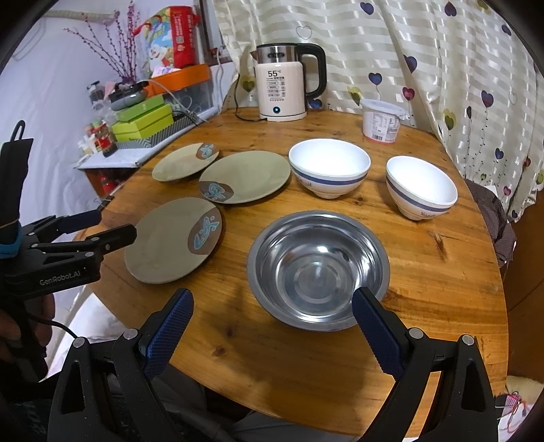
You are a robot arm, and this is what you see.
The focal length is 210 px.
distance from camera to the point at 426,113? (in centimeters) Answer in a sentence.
The camera sees the point at 426,113 at a depth of 47.6 cm.

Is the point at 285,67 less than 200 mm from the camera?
Nope.

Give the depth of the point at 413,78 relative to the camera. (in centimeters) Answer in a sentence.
The camera sees the point at 413,78 at a depth of 39.1 cm.

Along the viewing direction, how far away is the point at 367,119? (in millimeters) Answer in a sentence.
The depth of the point at 367,119 is 403 mm.

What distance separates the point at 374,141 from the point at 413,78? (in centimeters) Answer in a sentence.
The straight-line distance between the point at 374,141 and the point at 413,78 is 31.3 cm.

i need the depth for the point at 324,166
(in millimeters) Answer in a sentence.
The distance from the camera to the point at 324,166 is 294 mm.

